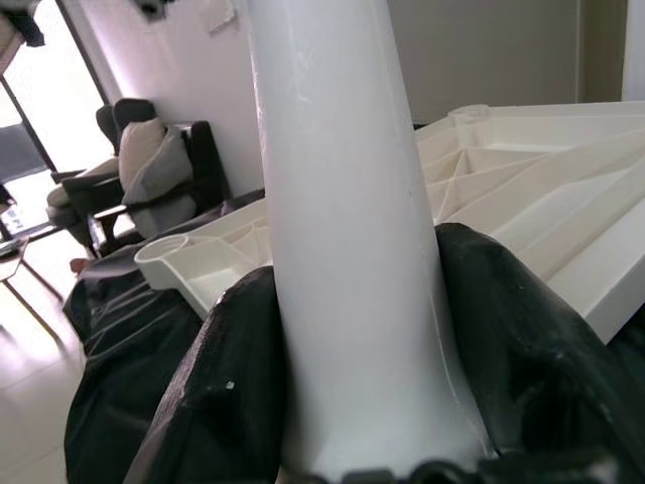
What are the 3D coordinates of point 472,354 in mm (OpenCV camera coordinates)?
(26, 20, 71)

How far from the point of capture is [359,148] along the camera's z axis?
0.246ft

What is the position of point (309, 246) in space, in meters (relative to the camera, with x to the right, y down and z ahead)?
(-0.003, 0.002, 0.076)

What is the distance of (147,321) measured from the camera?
372mm

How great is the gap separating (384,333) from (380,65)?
2.00 inches

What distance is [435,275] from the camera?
0.259 ft

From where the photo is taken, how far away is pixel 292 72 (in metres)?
0.08

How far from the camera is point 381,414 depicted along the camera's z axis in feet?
0.23

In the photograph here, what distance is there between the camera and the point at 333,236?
0.07m

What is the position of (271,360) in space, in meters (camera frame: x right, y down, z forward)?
(-0.009, 0.022, 0.072)

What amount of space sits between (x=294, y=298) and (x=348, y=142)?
31mm

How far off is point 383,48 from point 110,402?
33.3cm

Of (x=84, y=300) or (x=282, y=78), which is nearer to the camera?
(x=282, y=78)

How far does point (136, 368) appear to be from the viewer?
12.90 inches

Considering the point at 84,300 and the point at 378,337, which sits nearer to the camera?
the point at 378,337

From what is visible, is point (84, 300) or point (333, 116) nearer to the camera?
point (333, 116)

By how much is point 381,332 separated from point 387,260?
0.042 ft

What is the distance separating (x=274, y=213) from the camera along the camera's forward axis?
0.271ft

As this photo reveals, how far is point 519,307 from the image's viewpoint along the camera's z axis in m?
0.06
